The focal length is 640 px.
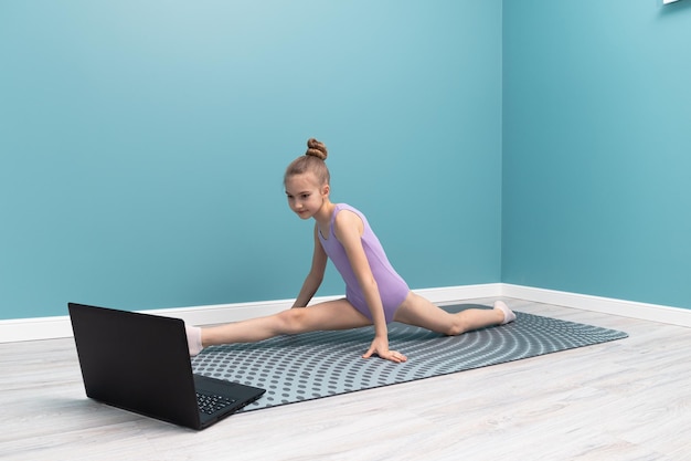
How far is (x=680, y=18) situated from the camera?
2.55m

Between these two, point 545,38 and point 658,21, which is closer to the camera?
point 658,21

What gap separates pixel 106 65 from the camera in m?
2.45

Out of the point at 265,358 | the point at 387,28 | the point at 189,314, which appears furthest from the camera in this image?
the point at 387,28

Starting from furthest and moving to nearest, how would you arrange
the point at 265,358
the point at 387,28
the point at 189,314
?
the point at 387,28, the point at 189,314, the point at 265,358

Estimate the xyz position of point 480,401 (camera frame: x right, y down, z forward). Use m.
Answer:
(0.33, 0.42, 1.55)

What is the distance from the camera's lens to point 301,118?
284cm

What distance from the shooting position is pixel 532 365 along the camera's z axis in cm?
191

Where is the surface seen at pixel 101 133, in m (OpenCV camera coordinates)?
(-0.94, -0.37, 2.44)

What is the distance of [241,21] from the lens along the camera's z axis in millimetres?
2699

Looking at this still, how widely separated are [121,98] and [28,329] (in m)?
0.93

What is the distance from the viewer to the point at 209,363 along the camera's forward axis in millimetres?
1929

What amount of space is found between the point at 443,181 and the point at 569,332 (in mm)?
1133

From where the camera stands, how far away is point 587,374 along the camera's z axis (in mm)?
1798

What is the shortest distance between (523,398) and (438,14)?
2242 millimetres

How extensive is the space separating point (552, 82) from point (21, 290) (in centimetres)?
253

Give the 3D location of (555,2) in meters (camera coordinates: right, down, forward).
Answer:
(1.03, -1.11, 3.11)

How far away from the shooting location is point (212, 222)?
2.64 metres

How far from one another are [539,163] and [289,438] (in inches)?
91.3

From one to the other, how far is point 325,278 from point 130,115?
1.09 meters

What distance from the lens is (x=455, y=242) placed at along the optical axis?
330cm

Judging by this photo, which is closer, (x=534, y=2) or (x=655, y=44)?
(x=655, y=44)
